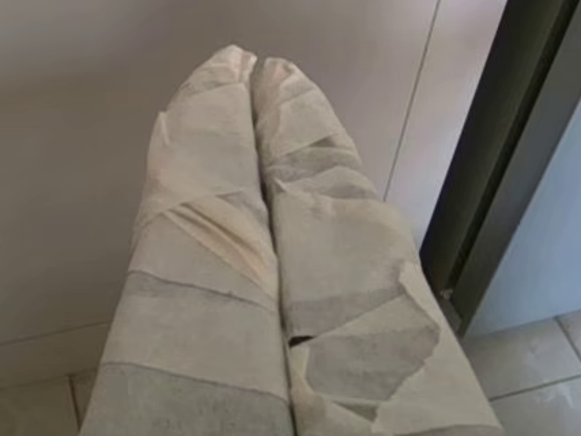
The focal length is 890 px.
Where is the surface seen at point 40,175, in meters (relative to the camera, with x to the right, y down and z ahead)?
(-0.211, -0.036, 0.723)

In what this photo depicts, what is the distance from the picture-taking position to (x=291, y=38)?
69.6 cm

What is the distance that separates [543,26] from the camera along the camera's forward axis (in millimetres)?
774

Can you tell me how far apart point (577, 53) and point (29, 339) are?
23.66 inches

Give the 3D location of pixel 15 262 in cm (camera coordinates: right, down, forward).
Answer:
(-25.9, 4.1, 81.3)

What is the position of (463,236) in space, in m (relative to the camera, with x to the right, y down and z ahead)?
(0.182, 0.017, 1.017)

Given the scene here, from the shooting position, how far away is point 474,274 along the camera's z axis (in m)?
1.024

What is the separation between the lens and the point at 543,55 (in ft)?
2.570

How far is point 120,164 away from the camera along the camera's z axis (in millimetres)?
748

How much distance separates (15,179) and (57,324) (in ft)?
0.841

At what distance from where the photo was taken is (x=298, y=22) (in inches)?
27.01

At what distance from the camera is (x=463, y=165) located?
967 mm

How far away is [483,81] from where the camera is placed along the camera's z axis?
0.900 m

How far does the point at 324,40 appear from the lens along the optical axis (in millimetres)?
714

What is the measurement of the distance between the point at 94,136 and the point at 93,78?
2.62 inches
